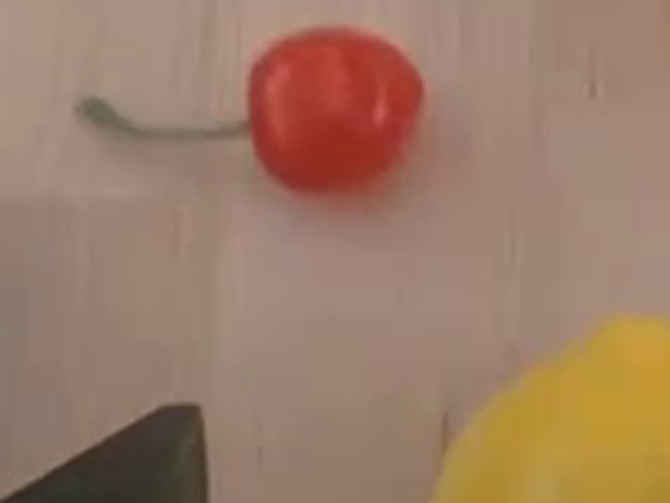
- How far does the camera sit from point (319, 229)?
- Approximately 17.1 centimetres.
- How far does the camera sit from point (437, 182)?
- Approximately 17.0 centimetres.
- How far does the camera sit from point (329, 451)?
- Approximately 16.5 centimetres.
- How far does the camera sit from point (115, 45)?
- Approximately 18.2 centimetres.
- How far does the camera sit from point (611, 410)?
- Approximately 12.5 centimetres.
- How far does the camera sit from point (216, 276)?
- Approximately 17.2 centimetres.
